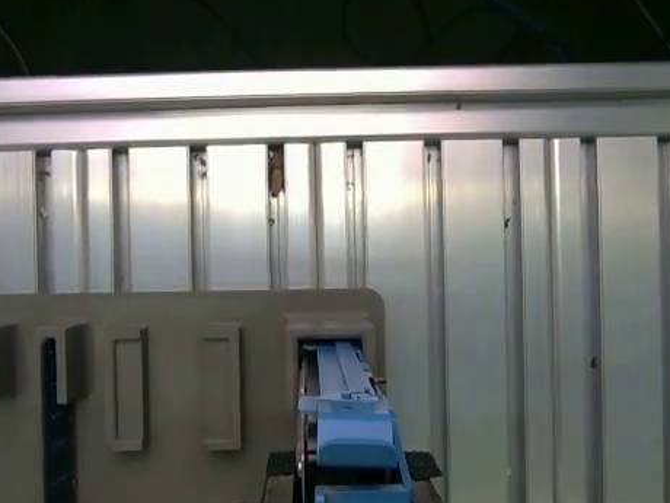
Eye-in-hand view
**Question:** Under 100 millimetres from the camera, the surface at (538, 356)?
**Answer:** no

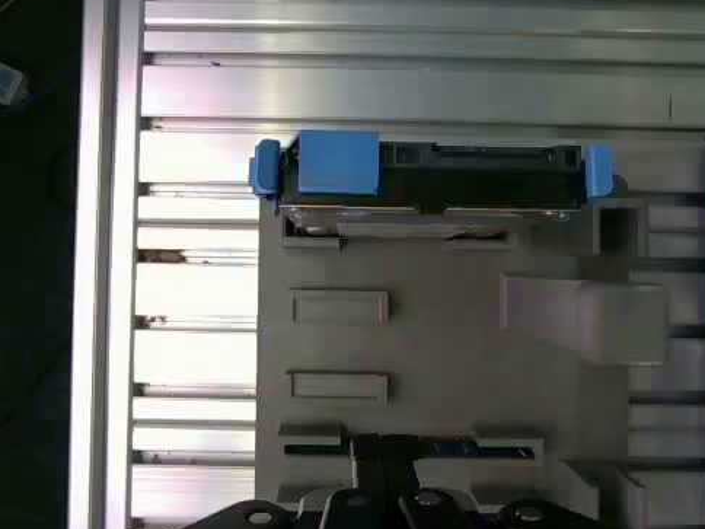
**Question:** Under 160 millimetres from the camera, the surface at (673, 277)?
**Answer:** no

